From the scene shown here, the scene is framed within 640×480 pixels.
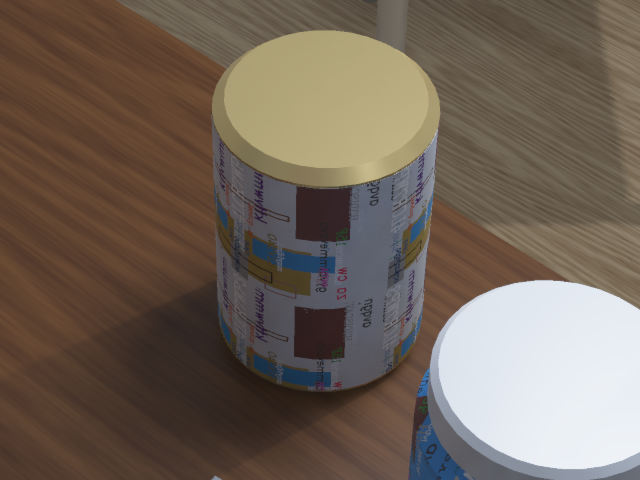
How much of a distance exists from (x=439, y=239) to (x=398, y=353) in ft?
0.227

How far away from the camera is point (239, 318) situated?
0.626 m

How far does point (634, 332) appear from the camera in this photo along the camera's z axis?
1.513 ft

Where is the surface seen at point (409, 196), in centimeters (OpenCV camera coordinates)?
(2.9, -1.4, 58.0)

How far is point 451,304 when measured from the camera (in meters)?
0.669

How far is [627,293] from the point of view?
1.809 m

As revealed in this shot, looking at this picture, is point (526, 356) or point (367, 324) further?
point (367, 324)

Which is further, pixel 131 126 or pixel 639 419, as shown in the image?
pixel 131 126

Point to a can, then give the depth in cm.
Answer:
[323, 207], 56.7 cm

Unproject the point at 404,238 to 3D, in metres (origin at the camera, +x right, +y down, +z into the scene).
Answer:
(0.028, 0.000, 0.593)

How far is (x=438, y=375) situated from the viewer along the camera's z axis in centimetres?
45.1

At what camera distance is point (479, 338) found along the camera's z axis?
1.505 ft

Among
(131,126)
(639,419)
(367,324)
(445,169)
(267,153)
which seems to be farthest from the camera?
(445,169)

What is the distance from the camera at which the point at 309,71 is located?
59.1 cm

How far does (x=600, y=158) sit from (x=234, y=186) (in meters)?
1.402

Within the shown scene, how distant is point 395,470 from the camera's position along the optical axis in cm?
61.7

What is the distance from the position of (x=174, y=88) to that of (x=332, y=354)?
17.6 centimetres

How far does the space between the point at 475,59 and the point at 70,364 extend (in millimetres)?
1449
